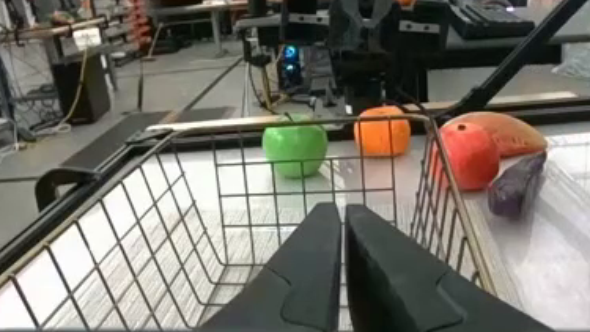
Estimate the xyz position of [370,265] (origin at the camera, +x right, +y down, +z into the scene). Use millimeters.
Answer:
(12, 15, 81)

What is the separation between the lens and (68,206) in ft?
1.828

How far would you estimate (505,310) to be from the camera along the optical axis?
0.064 metres

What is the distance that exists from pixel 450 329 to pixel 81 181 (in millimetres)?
629

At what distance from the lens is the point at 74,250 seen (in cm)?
48.0

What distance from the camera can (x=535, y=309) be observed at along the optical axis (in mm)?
366

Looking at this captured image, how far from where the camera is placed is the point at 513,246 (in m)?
0.437

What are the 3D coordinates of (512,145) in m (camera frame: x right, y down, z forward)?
(0.242, -0.023, 0.567)

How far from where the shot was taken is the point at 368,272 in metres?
0.082

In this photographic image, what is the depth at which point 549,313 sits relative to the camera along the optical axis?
0.359 meters

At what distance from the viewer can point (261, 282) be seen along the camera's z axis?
2.81 inches

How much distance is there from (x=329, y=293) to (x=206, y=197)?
509 millimetres

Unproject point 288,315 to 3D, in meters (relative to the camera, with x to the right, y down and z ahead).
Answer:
(-0.001, 0.018, 0.062)

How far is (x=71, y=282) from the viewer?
1.429 feet

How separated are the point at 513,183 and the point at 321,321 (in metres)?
0.465
